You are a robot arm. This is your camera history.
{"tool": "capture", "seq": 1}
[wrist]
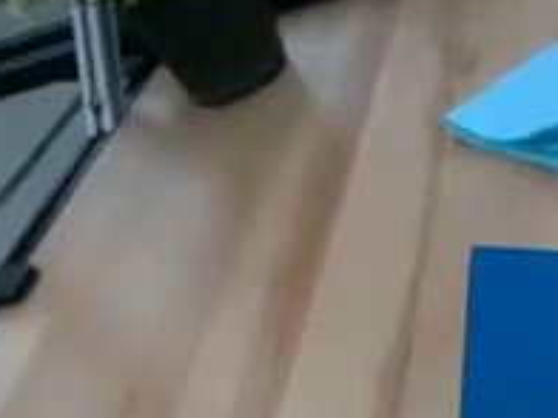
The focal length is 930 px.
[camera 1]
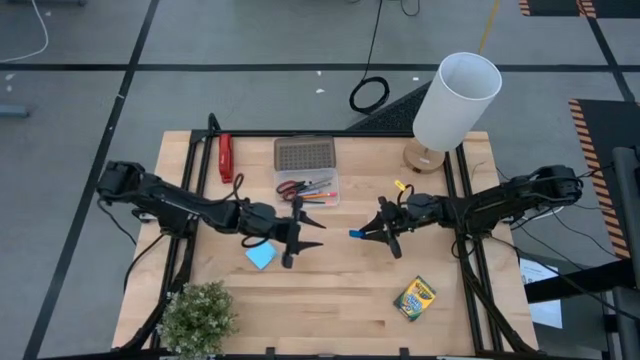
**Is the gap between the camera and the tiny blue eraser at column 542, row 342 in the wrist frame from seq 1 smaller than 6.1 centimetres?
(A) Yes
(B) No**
(B) No

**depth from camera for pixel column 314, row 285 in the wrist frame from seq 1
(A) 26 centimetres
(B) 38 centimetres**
(B) 38 centimetres

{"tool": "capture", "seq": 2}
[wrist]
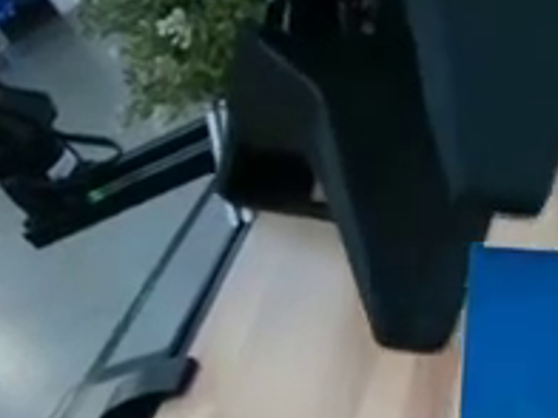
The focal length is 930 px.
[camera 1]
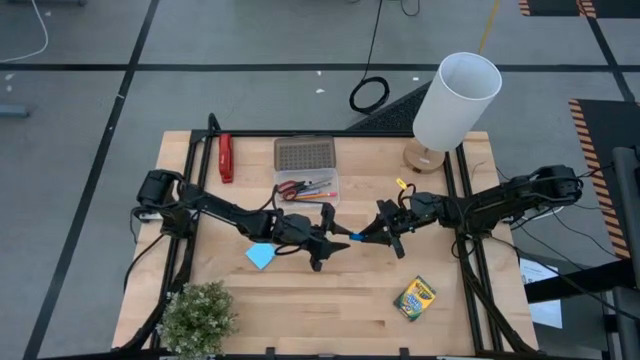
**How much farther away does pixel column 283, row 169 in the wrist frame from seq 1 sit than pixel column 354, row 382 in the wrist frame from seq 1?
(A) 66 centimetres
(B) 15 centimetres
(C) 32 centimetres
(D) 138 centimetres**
(B) 15 centimetres

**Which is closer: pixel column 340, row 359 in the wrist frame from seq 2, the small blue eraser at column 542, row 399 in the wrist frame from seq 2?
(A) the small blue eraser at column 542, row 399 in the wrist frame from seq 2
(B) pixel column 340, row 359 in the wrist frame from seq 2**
(A) the small blue eraser at column 542, row 399 in the wrist frame from seq 2

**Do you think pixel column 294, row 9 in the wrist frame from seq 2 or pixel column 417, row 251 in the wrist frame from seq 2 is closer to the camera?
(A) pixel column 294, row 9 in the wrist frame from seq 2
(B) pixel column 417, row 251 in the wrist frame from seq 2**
(B) pixel column 417, row 251 in the wrist frame from seq 2

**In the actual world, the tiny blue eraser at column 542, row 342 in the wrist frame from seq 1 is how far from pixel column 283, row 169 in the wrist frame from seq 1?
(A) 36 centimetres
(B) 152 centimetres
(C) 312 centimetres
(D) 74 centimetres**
(A) 36 centimetres

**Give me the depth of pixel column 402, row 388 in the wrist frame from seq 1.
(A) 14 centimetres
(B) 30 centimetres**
(B) 30 centimetres

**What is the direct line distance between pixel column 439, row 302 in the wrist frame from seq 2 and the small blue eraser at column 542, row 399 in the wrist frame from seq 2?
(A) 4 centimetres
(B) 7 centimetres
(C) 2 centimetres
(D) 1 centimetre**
(A) 4 centimetres

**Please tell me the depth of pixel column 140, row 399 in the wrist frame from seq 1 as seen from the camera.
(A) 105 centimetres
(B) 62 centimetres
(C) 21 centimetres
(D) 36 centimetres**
(D) 36 centimetres

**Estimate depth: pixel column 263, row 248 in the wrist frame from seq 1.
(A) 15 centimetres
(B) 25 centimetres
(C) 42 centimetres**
(C) 42 centimetres

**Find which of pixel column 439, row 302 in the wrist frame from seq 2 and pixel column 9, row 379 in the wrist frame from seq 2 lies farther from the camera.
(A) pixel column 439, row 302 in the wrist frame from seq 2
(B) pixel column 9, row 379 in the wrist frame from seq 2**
(B) pixel column 9, row 379 in the wrist frame from seq 2

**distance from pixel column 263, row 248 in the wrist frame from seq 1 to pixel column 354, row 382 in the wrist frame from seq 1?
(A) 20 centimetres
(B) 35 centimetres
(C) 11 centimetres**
(C) 11 centimetres

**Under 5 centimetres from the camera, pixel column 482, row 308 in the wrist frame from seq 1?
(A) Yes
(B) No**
(B) No

